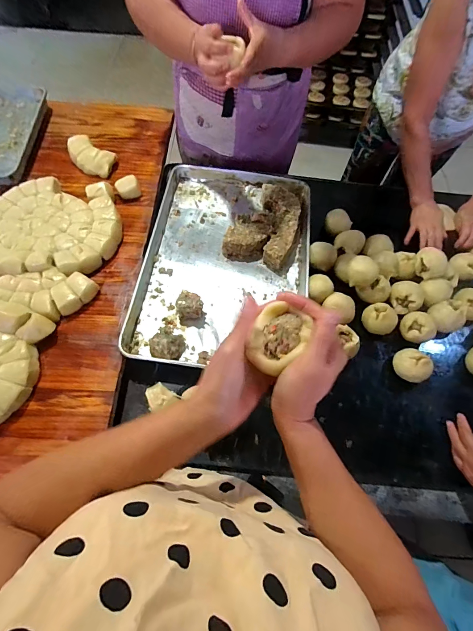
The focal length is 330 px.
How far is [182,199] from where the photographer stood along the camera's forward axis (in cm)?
97.3

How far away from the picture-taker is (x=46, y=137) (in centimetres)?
101.3

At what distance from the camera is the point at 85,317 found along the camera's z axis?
0.76m

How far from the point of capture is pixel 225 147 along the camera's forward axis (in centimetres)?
102.3

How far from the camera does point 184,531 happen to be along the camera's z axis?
259 millimetres

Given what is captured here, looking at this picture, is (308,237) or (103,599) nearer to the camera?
(103,599)

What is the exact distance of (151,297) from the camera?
81.1 centimetres

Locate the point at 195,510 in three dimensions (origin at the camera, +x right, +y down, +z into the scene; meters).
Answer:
(-0.035, 0.163, 0.279)

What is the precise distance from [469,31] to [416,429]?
0.85m

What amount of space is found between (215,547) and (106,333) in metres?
0.57

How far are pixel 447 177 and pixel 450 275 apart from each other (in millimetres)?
1666

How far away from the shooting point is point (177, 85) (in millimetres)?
966

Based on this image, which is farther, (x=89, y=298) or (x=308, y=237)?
(x=308, y=237)

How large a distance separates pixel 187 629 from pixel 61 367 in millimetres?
596

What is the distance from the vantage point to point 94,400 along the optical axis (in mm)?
667

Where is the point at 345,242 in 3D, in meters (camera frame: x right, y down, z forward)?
(0.289, -0.192, 0.883)

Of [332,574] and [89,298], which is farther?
[89,298]

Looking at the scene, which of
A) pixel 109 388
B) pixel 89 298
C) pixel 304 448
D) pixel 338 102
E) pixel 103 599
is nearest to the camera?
pixel 103 599

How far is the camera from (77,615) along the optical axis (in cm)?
18.6

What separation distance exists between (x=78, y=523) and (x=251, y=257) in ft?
2.42

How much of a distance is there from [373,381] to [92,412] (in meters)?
0.60

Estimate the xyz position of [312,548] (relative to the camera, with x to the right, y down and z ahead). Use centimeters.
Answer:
(6.4, 19.6, 28.0)

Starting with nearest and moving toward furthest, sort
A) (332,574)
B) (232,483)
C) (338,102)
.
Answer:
(332,574) → (232,483) → (338,102)
